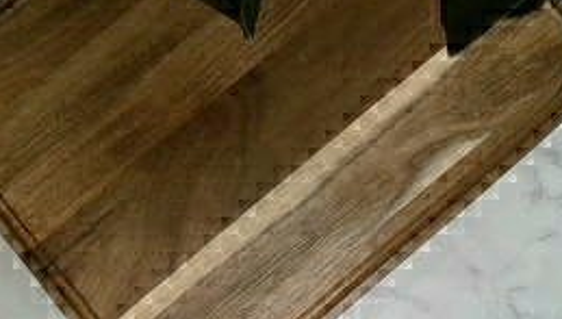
1. Work out how far the flat dark wooden tray at (x=231, y=187) is from pixel (x=350, y=235). Report lengths in centimetres.
That's roughly 8.5 centimetres.
2. Based on this photo, what's the distance between pixel (x=87, y=157) and pixel (x=547, y=55)? Report lengths in centimetres.
I get 32.0 centimetres.
3. I want to know how far the flat dark wooden tray at (x=231, y=187) is from the camera. Report lengths in centimetres.
I'd say 44.5 centimetres.
4. Kindly provide the distance between pixel (x=124, y=29) and pixel (x=419, y=90). Report lengths in centimetres.
My estimate is 20.6 centimetres.
5. distance camera pixel (x=419, y=90)
Report lengths in centimetres.
Maybe 46.3 centimetres.
